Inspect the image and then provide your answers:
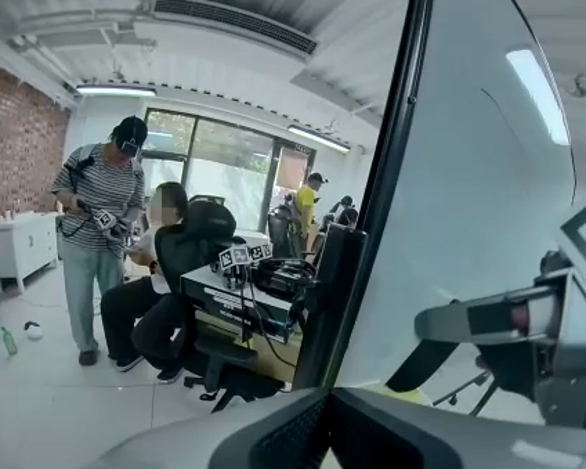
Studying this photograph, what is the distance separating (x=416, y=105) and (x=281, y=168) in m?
3.428

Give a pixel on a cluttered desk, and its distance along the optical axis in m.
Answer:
(254, 287), 0.838 m

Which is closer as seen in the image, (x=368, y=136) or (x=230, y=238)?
(x=230, y=238)

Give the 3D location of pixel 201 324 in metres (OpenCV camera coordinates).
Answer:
(-0.419, 0.382, 0.842)

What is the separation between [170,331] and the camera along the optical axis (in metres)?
0.977

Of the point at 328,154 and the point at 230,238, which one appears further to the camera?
the point at 328,154

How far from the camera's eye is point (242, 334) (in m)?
0.787

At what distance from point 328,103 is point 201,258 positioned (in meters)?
2.805

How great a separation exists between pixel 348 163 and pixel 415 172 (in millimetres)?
3586

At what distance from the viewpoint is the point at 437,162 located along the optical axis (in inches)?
6.46

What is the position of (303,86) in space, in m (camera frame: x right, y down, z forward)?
(0.089, -1.909, 2.508)

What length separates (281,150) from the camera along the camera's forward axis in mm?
3383

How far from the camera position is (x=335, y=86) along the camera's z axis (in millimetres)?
2590

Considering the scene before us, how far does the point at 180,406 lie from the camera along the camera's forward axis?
2.834 ft

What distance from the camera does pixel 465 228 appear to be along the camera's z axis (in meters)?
0.189

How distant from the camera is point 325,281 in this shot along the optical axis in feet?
0.529

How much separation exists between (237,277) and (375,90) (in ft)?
9.530
